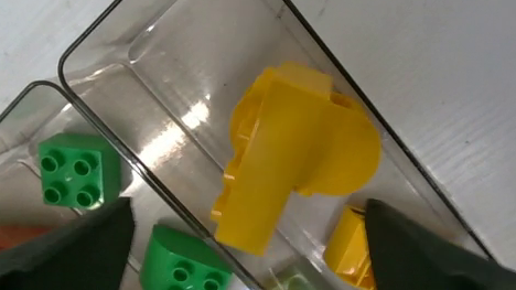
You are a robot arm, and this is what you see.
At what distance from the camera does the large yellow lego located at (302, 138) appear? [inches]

About 5.6 inches.

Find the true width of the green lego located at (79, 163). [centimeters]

About 3.5 centimeters.

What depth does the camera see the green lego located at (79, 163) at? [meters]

About 0.203 meters.

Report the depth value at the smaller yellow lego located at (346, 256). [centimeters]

About 20.6 centimeters.

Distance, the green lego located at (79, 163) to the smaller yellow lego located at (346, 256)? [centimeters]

About 13.4 centimeters.

